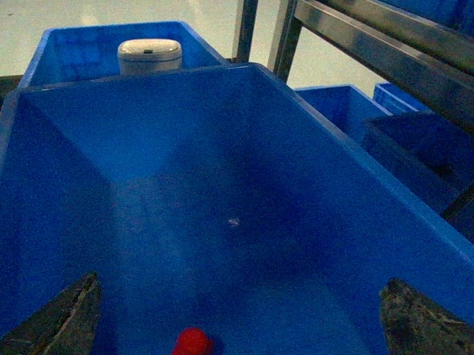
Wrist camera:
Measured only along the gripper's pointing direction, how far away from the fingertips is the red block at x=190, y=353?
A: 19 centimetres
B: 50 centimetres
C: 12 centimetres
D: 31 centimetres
C
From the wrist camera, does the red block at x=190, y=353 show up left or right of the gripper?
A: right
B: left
B
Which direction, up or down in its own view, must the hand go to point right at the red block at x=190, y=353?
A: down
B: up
A
